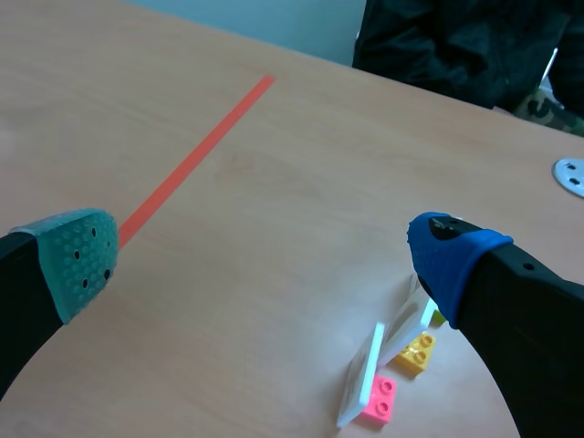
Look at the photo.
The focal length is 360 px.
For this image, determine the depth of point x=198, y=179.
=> Approximately 44.3 cm
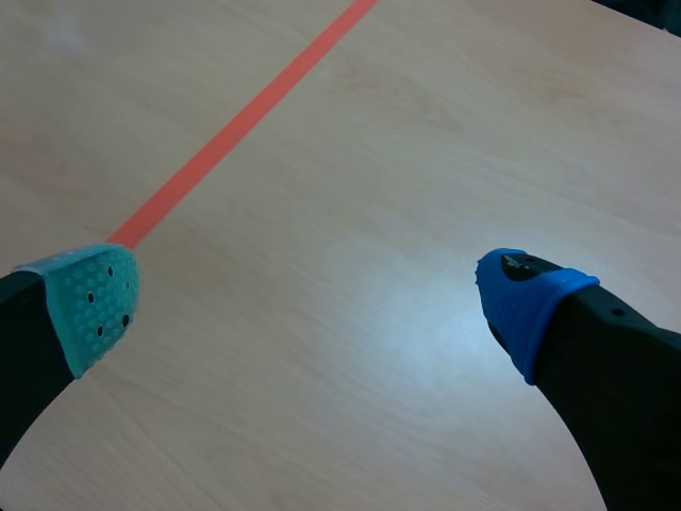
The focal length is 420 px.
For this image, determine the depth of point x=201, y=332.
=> Approximately 28.3 cm
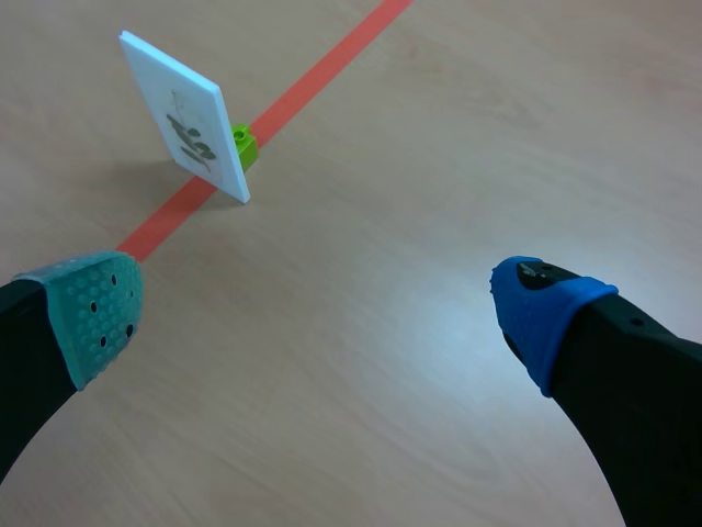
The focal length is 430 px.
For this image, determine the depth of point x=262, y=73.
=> Approximately 34.4 cm
